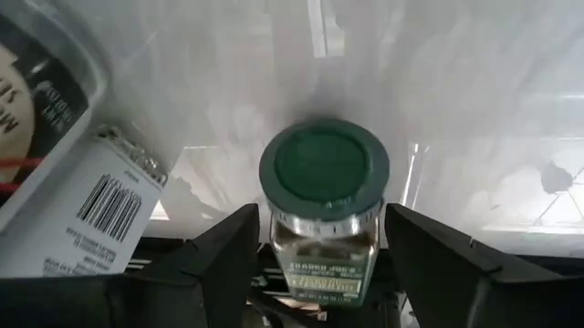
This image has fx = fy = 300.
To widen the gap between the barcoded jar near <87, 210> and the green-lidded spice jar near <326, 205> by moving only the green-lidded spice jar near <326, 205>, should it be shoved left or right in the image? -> right
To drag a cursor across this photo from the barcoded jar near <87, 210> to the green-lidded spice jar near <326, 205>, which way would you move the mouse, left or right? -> right
